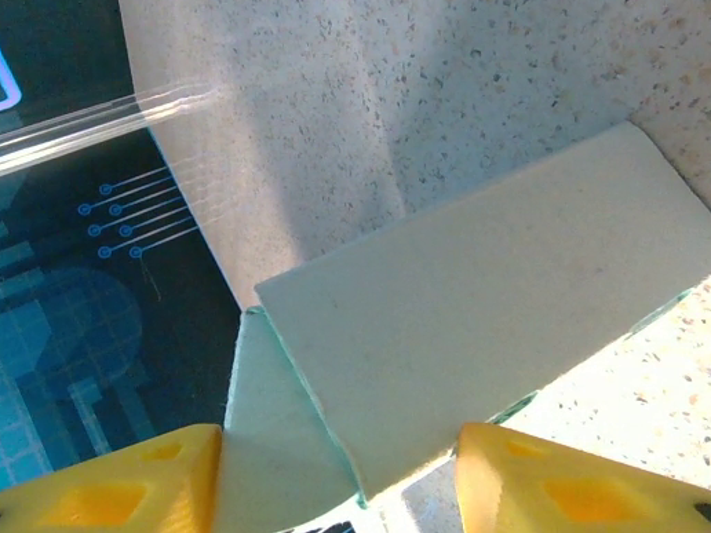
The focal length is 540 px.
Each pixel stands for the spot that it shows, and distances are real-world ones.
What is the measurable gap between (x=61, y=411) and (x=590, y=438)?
690 millimetres

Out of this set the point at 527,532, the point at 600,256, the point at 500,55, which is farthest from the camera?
the point at 500,55

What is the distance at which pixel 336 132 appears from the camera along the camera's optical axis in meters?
0.268

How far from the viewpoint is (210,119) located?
0.459m

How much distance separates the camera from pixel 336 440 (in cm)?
8.7

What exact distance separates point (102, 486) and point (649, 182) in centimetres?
12.2

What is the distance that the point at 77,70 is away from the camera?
2.314 feet

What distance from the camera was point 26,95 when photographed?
698mm

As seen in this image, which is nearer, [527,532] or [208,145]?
[527,532]

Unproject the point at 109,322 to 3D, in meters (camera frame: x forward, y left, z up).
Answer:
(0.736, 0.342, -0.078)

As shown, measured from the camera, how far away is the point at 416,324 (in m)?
0.097

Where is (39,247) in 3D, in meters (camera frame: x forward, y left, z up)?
(0.739, 0.447, 0.027)

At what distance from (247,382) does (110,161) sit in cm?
81.3

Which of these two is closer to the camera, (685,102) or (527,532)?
(527,532)

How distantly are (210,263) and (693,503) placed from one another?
2.560 feet

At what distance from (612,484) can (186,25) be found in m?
0.430

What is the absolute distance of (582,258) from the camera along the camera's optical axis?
110 millimetres

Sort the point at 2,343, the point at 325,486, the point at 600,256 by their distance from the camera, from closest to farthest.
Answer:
the point at 325,486, the point at 600,256, the point at 2,343

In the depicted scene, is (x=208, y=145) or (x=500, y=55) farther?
(x=208, y=145)

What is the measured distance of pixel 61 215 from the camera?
75.9cm

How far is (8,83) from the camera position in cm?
66.4

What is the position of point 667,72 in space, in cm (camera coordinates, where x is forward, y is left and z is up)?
(12.0, -6.9, 4.3)

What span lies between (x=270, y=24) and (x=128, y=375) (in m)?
0.587
